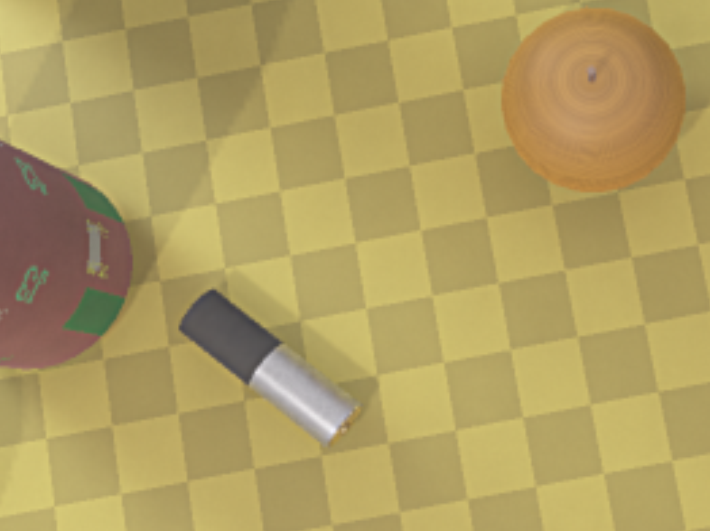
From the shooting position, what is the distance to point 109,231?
1.564ft

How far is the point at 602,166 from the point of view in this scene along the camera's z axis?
1.411 ft

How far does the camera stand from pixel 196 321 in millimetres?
475

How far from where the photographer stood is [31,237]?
0.412m

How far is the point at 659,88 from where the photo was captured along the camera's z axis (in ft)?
1.394

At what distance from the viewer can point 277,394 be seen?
0.468m

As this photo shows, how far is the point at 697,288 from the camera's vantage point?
1.519ft

